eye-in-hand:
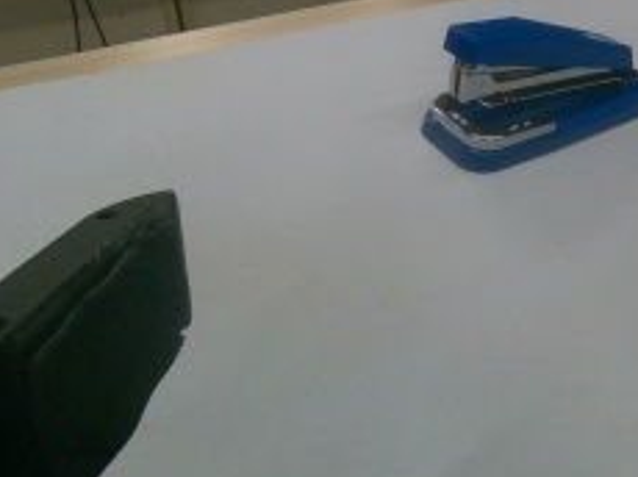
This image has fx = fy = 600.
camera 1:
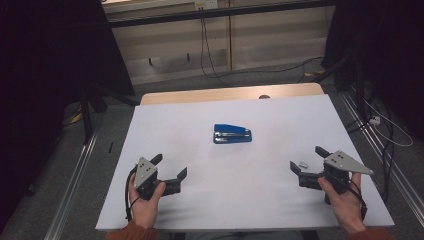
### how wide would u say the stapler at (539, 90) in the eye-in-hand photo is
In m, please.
0.068 metres

